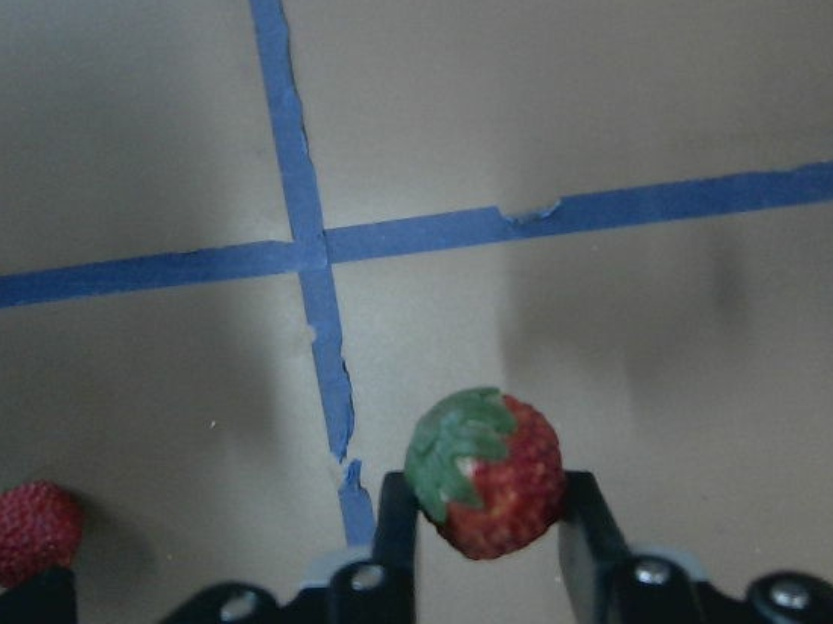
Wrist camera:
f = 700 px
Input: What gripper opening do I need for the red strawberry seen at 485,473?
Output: About 3.0 cm.
